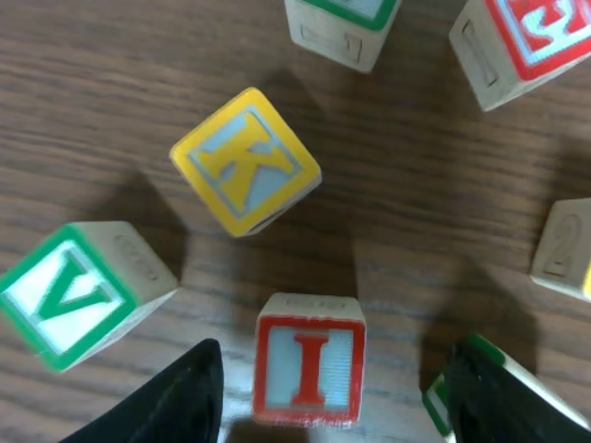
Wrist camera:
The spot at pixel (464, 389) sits seven centimetres from the camera.
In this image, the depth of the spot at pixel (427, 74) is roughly fourteen centimetres.
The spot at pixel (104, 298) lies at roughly eleven centimetres from the camera.
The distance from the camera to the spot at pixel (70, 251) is eleven centimetres.
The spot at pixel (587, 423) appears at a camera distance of thirteen centimetres.
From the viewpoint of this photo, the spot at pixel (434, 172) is fourteen centimetres away.
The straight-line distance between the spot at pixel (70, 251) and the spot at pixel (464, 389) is ten centimetres.
